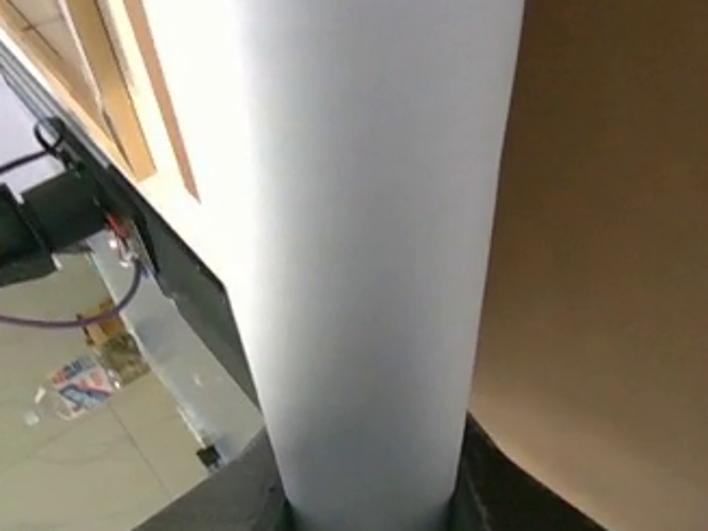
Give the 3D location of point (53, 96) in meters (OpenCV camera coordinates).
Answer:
(-0.284, -0.158, 0.803)

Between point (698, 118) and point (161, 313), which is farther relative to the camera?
point (161, 313)

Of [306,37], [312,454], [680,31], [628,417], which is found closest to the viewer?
[306,37]

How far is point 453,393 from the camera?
0.088 m

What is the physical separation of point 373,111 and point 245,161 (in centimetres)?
1.2

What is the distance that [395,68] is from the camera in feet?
0.203

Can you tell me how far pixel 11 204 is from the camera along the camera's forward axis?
0.737 meters

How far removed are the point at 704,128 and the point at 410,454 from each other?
0.091m

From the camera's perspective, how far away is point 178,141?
50.1 cm

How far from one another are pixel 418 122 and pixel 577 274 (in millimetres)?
146

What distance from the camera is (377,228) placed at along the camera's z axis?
0.229 feet

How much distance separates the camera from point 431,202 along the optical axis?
0.070 m

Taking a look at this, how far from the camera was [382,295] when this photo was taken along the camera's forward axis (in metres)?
0.074

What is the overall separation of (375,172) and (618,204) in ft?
0.399

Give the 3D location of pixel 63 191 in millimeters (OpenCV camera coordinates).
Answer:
(-258, -64, 754)

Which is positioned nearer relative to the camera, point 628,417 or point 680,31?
point 680,31

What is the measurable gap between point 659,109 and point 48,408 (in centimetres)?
138.7

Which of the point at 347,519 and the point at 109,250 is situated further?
the point at 109,250

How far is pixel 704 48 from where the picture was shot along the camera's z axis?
0.449ft

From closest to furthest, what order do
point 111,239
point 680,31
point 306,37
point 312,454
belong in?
point 306,37, point 312,454, point 680,31, point 111,239

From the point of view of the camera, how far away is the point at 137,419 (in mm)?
1483

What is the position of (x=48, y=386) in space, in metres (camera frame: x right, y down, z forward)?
(-0.504, 0.204, 1.377)

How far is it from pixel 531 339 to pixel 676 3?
0.119 meters
